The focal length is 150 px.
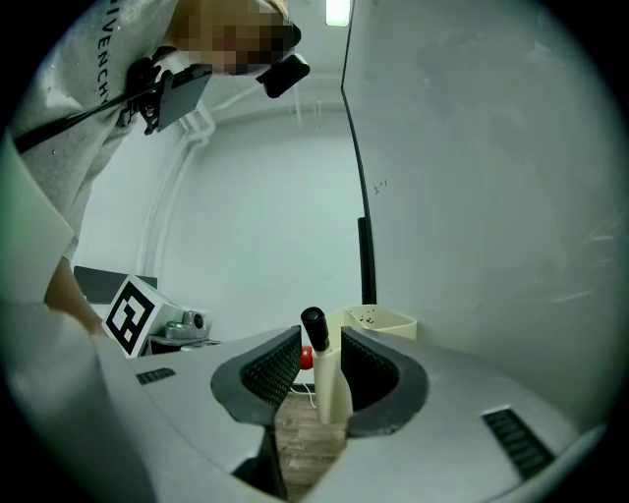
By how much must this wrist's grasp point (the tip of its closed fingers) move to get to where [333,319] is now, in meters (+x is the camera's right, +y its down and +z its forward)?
(0.036, 0.056, 0.115)

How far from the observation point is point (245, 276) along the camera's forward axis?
143.0 centimetres

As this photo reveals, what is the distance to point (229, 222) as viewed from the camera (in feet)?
5.085

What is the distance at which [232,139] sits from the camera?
182.9 cm

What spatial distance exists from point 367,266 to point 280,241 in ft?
4.313

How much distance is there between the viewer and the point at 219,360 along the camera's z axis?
0.052 m

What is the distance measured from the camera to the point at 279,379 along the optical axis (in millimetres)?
71

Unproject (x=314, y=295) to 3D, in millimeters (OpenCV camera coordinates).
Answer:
(-5, 425, 1390)

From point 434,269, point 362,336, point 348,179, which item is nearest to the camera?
point 362,336

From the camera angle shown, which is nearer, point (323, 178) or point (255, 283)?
point (255, 283)

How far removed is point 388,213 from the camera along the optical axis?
20.1 cm

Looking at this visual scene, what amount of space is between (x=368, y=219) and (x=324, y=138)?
214.9 centimetres

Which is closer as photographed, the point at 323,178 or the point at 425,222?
the point at 425,222

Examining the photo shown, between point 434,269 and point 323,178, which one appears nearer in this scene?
point 434,269

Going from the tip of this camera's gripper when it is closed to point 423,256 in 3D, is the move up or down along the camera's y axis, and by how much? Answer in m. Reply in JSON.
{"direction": "up", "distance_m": 0.047}

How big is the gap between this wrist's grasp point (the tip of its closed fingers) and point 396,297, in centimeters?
13.4

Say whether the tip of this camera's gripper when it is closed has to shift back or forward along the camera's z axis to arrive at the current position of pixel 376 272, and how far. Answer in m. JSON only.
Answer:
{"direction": "forward", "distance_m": 0.134}

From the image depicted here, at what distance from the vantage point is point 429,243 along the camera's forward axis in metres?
0.122

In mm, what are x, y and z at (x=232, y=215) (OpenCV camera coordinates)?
(-960, -409, 1566)

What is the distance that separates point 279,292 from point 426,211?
142.4cm

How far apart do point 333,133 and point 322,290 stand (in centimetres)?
213.4

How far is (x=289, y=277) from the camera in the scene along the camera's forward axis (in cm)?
142.5

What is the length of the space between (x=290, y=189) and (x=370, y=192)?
5.020 ft

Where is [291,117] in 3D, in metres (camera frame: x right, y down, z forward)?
(-0.388, -2.159, 1.907)

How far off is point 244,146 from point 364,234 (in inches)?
94.29

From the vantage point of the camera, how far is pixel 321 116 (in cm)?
190.4

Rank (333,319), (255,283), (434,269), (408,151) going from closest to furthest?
(434,269) → (408,151) → (333,319) → (255,283)
